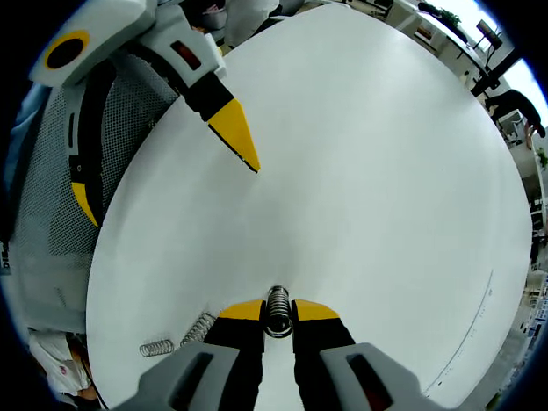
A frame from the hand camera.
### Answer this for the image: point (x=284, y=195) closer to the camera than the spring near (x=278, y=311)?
nope

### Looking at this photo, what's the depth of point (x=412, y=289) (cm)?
Estimated at 14.1 centimetres.

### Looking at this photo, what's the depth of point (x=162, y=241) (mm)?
Maybe 153 millimetres.

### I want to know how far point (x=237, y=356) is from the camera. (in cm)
The depth is 4.9 centimetres.

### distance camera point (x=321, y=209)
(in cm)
Around 15.6 centimetres.

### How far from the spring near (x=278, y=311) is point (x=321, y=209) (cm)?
They're about 9.3 centimetres apart.

